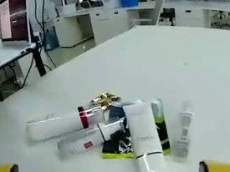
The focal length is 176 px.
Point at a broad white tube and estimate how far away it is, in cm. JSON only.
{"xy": [144, 143], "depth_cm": 25.7}
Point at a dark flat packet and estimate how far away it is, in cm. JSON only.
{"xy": [113, 149], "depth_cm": 29.3}
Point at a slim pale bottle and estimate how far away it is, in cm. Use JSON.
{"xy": [182, 131], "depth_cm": 26.2}
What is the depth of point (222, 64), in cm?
49.1
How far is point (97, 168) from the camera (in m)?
0.265
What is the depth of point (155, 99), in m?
0.404
